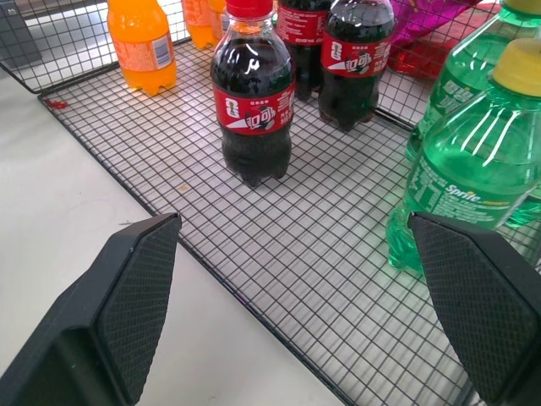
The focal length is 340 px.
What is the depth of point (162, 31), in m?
0.357
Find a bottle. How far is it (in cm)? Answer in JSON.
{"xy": [476, 169], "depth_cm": 16.9}
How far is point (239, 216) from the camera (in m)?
0.282
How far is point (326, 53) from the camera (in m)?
0.300
